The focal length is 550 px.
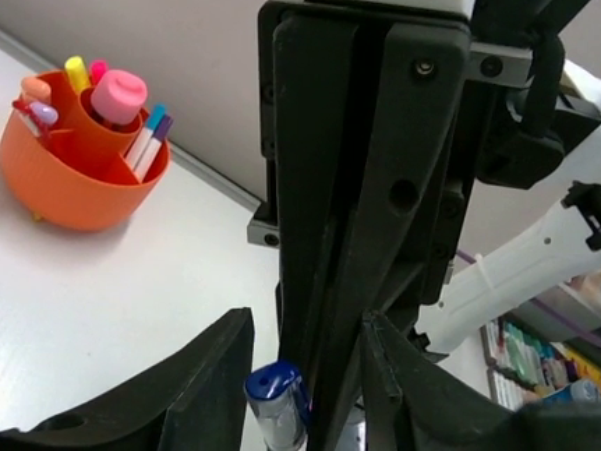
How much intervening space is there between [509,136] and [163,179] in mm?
532

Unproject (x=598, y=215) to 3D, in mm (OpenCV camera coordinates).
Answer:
(260, -9, 463)

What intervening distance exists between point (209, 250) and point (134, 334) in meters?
0.166

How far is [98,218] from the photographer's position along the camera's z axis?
0.551 meters

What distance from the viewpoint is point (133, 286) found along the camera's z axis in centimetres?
58.0

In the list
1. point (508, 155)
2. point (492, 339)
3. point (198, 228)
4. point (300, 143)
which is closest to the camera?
point (300, 143)

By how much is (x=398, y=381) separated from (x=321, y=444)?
68 millimetres

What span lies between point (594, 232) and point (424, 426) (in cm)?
45.9

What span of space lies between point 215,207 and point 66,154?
0.244 m

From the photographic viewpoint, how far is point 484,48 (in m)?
0.163

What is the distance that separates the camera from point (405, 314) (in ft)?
0.656

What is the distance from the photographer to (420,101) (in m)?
0.139

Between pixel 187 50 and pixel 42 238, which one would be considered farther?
pixel 187 50

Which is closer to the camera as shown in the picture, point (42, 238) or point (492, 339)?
point (42, 238)

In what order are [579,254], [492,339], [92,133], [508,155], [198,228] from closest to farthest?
[508,155] < [579,254] < [92,133] < [198,228] < [492,339]

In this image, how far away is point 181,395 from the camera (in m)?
0.086

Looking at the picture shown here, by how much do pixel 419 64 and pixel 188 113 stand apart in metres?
0.700

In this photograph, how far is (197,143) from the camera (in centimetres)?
82.9

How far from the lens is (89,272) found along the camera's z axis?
557 millimetres

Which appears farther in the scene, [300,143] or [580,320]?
[580,320]

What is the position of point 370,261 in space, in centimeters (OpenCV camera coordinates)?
(1.9, 1.0, 15.1)

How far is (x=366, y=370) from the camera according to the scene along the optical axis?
0.403 ft

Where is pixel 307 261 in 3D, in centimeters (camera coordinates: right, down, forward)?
(0.2, 1.0, 15.5)
